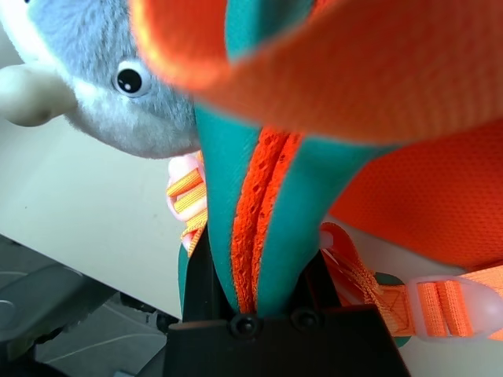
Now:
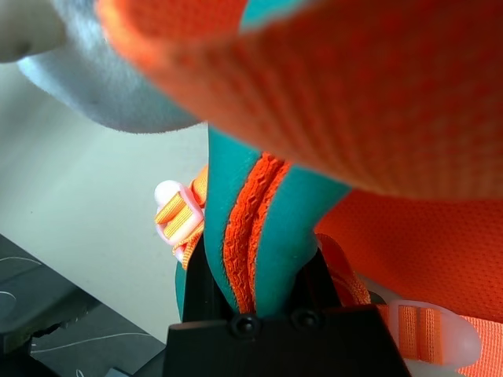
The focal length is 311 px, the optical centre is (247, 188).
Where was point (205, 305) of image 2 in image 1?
on the gripper
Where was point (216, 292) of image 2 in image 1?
on the gripper
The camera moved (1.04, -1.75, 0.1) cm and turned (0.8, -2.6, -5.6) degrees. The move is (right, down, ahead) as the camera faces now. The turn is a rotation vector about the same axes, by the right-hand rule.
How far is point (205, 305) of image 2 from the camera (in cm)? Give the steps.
In image 1: it moves with the camera, so can't triangulate
Depth ≈ 8.1 cm
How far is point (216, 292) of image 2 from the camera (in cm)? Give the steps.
In image 1: it moves with the camera, so can't triangulate
Depth ≈ 8.3 cm
